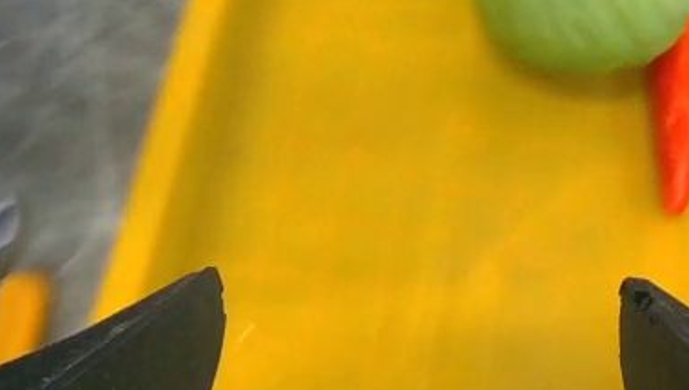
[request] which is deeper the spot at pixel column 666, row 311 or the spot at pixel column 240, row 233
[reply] the spot at pixel column 240, row 233
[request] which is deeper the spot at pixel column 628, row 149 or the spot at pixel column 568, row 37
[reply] the spot at pixel column 628, row 149
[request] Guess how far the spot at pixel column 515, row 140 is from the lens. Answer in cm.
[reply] approx. 35.5 cm
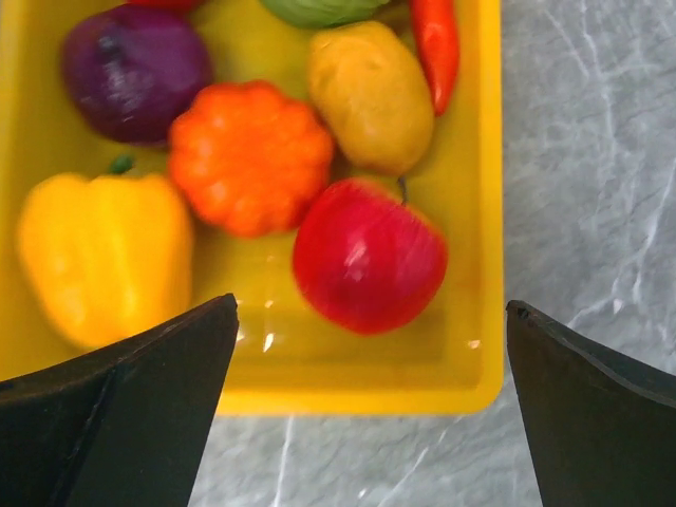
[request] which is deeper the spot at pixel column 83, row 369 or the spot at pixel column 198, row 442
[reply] the spot at pixel column 198, row 442
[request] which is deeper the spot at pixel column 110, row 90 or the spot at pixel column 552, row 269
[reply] the spot at pixel column 552, row 269
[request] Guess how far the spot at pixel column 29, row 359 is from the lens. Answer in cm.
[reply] approx. 23.4 cm
